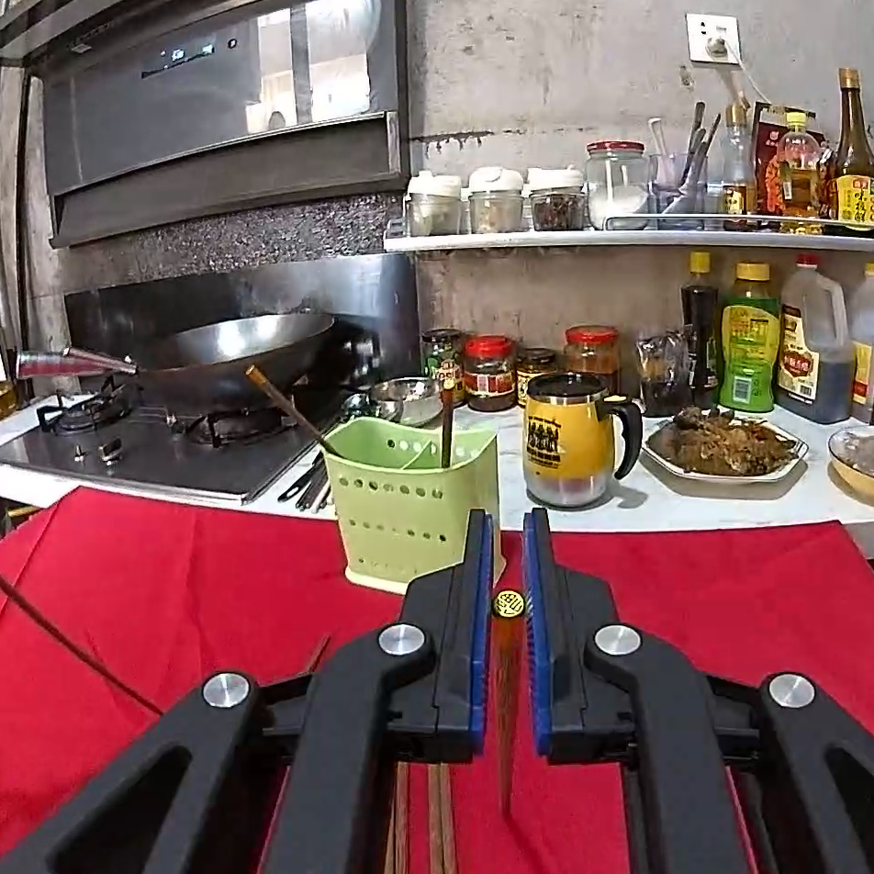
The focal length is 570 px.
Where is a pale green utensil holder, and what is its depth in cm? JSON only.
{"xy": [407, 497], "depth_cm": 43.8}
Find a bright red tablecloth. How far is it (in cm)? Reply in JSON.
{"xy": [728, 588], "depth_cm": 44.4}
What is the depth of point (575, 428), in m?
0.58
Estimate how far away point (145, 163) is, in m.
0.89
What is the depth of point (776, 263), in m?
0.82
